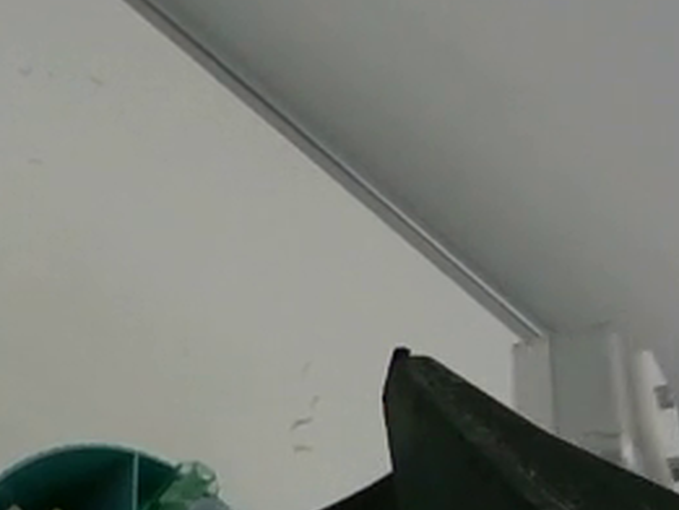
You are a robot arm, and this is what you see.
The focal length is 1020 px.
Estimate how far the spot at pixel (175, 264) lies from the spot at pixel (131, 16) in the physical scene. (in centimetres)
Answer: Roughly 21.8 cm
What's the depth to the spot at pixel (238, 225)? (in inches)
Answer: Roughly 26.5 in
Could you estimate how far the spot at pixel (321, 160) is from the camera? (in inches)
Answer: Roughly 31.0 in
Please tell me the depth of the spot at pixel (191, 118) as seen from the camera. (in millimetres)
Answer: Roughly 708 mm
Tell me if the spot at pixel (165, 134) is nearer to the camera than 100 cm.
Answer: Yes
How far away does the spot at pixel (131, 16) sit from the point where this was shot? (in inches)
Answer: Roughly 28.7 in
